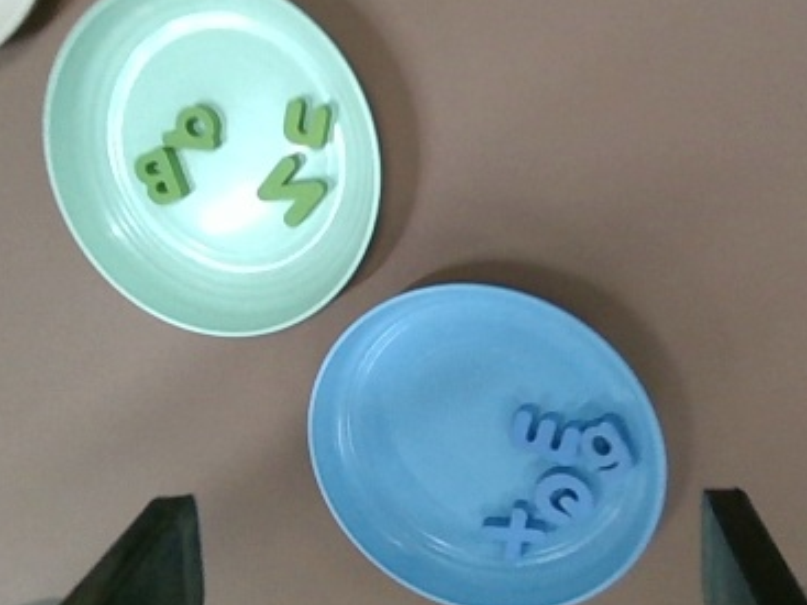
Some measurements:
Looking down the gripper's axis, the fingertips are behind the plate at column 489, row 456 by 0.303 m.
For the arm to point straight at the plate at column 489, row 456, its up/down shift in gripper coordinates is 0.123 m down.
